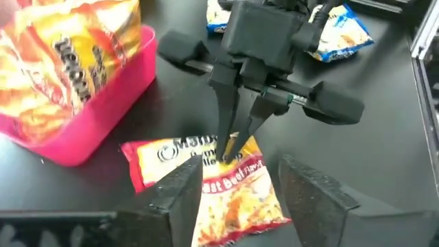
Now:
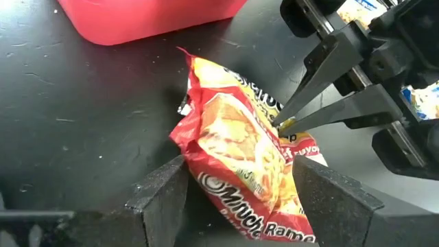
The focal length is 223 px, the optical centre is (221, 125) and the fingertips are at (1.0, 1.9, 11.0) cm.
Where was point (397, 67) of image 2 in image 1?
[261, 75]
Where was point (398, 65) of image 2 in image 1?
[261, 73]
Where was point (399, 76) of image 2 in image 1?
[271, 75]
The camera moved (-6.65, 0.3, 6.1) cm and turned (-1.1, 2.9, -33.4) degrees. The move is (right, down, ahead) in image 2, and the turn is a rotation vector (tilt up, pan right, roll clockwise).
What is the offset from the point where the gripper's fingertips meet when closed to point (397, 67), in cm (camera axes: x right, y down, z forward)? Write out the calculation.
Match in image 1: (261, 75)
Lens distortion: small
Without the rotation = (261, 75) rotated by (1.1, -2.9, 33.4) degrees = (272, 98)
Disparity in x = 272 - 397 = -125 px
Pixels from centre = 272 - 221 = 51 px
Depth = (focal length * move right - pixels from centre * move ahead) / disparity = (223 * (-6.65) - 51 * 6.1) / (-125) = (-1482.95 - 311.1) / (-125) = -1794.05 / (-125) = 14.4 cm
Right of the camera: about 11.6 cm
Down from the camera: about -3.8 cm
From the fingertips = (right, down, depth) - fingertips = (11.6, -3.8, 14.4) - (1.0, 1.9, 11.0) = (10.6, -5.7, 3.4) cm
Would closing now pinch that exact spot? no
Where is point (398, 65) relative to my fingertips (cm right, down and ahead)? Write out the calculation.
Match in image 1: (261, 73)
Lens distortion: small
Without the rotation = (261, 73) rotated by (1.1, -2.9, 33.4) degrees = (273, 97)
Disparity in x = 273 - 398 = -125 px
Pixels from centre = 273 - 221 = 52 px
Depth = (focal length * move right - pixels from centre * move ahead) / disparity = (223 * (-6.65) - 52 * 6.1) / (-125) = (-1482.95 - 317.2) / (-125) = -1800.15 / (-125) = 14.4 cm
Right of the camera: about 11.6 cm
Down from the camera: about -3.9 cm
From the fingertips = (right, down, depth) - fingertips = (11.6, -3.9, 14.4) - (1.0, 1.9, 11.0) = (10.6, -5.8, 3.4) cm
Would closing now pinch that exact spot? no
